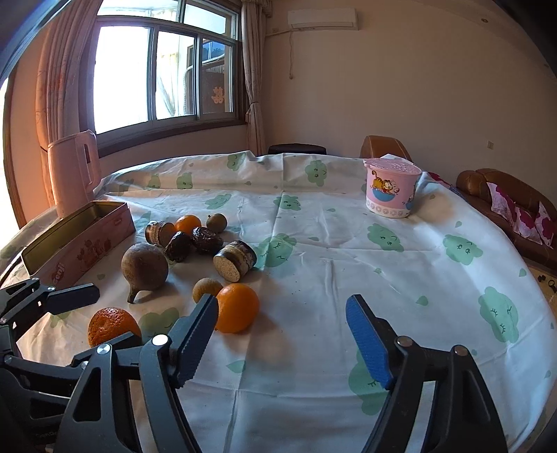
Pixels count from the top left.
[request] Between the smooth orange kumquat located at (237, 307) and the point at (267, 115), what's the distance? Use a full sentence.
[reply] A string stretched from the smooth orange kumquat located at (237, 307) to the point at (267, 115) would measure 265.8 cm.
[request] Between the point at (384, 248) and the pink lidded cartoon cup located at (392, 188), what's the distance? Use a full sentence.
[reply] A string stretched from the point at (384, 248) to the pink lidded cartoon cup located at (392, 188) would measure 11.4 cm.
[request] Between the point at (392, 312) and the point at (295, 263), what's the distance? Use a full sentence.
[reply] A string stretched from the point at (392, 312) to the point at (295, 263) would measure 10.9 cm.
[request] Between the point at (337, 368) and the point at (430, 395), what's the distance? Use a full sentence.
[reply] A string stretched from the point at (337, 368) to the point at (430, 395) would measure 7.3 cm.
[request] Between the smooth orange kumquat located at (237, 307) and the pink lidded cartoon cup located at (392, 188), which is nearer the lens? Use a full sentence.
[reply] Of the pink lidded cartoon cup located at (392, 188) and the smooth orange kumquat located at (237, 307), the shallower in depth is the smooth orange kumquat.
[request] What distance is the point at (267, 115) from the camera at? Use a full sentence.
[reply] Relative to the camera, the point at (267, 115) sits at a depth of 229.1 cm.
